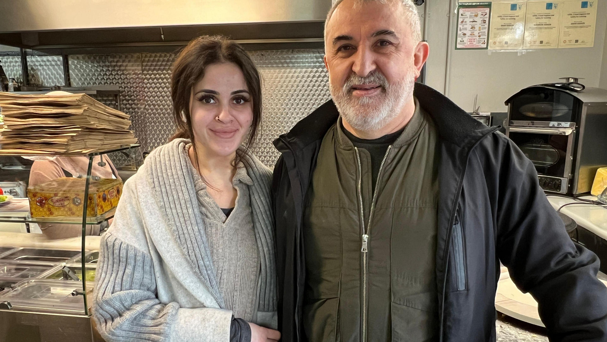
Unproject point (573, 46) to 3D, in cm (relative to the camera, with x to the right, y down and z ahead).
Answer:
(190, -87, 258)

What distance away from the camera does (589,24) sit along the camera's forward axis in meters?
2.55

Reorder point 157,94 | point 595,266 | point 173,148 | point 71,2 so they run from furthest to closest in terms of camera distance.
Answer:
1. point 157,94
2. point 71,2
3. point 173,148
4. point 595,266

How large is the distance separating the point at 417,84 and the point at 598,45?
2.27 m

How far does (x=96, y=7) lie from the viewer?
7.29 feet

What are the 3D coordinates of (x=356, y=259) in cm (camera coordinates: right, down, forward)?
(14, 24, 99)

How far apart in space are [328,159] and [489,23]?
2.17m

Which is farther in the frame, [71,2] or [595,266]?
[71,2]

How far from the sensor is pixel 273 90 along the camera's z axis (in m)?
2.88

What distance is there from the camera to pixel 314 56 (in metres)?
2.81

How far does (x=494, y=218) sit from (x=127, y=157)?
1438 mm

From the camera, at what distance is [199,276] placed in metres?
1.01

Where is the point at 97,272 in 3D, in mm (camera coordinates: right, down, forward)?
(-554, 272, 985)

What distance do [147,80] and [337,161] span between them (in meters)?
2.34

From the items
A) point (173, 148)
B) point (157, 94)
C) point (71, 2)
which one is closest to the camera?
point (173, 148)

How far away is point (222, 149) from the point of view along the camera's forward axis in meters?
1.11

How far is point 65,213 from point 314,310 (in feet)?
2.89

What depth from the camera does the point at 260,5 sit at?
2.11m

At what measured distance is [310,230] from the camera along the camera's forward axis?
107 centimetres

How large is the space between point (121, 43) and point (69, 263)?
203 centimetres

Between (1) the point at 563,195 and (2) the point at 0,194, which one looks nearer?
(2) the point at 0,194

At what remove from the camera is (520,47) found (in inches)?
103

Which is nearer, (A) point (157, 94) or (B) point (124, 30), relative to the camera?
(B) point (124, 30)
